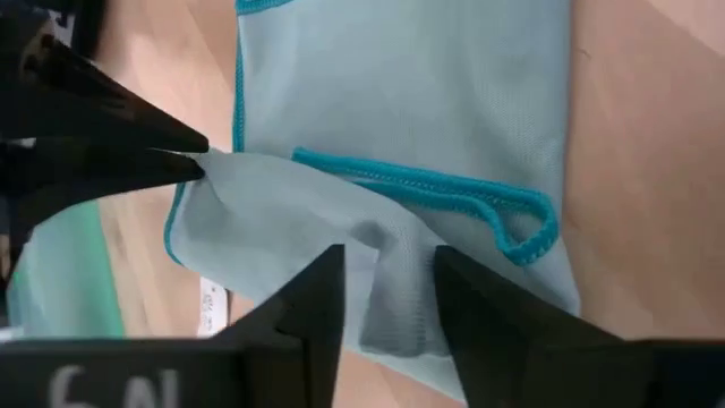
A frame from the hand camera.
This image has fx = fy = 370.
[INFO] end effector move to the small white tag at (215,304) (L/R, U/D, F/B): left by 10.9 centimetres, down by 9.3 centimetres, forward by 11.1 centimetres
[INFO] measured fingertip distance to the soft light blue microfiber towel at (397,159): 4.4 centimetres
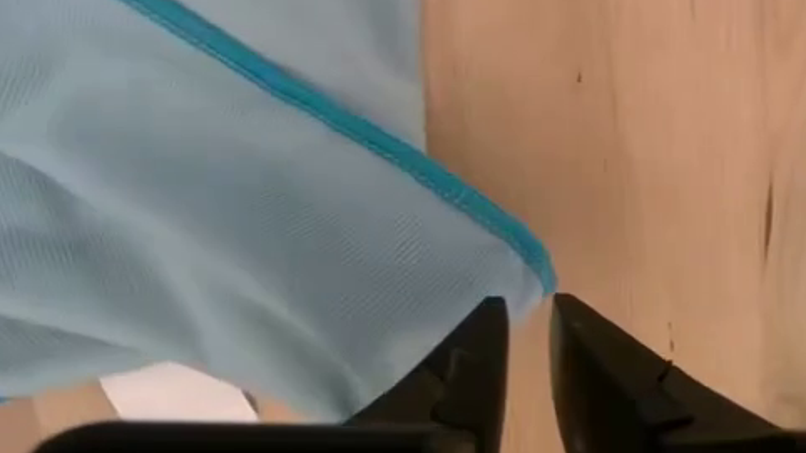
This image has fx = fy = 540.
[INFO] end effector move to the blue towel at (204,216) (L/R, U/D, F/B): left by 8.8 centimetres, up by 0.5 centimetres, forward by 4.7 centimetres
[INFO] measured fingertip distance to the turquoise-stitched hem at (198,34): 11.7 centimetres
